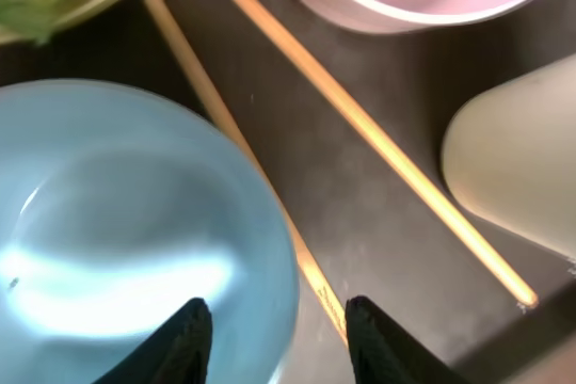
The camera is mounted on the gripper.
Q1. With pixel x increasing to the right, is the plate at (x=107, y=218)'s x-coordinate minus the image centre's x positive or negative?
[A] positive
[B] negative
A1. [B]

Q2. Which vertical edge of the frame is the closest one to the plate at (x=107, y=218), right or left?
[A] left
[B] right
A2. [A]

